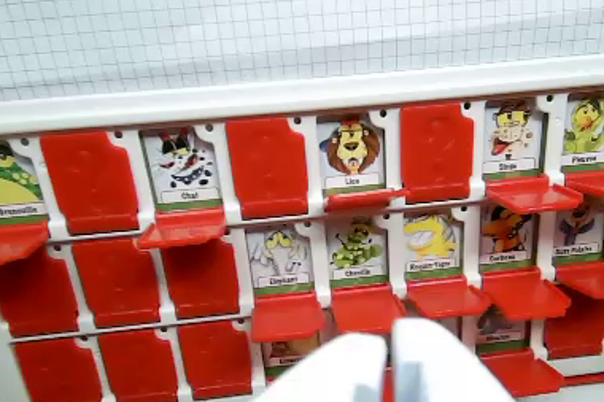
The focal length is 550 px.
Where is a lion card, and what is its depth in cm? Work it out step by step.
Pixel: (350, 143)
Opposite edges: (347, 117), (356, 191)
Size in pixels = √((356 − 347)² + (191 − 117)²) = 75 px
Physical size ≈ 2.8 cm
Depth = focal length × physical size ÷ size in pixels = 550 × 2.8 ÷ 75 = 20.5 cm
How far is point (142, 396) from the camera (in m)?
0.236
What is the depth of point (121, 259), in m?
0.211
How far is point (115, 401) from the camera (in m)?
0.235
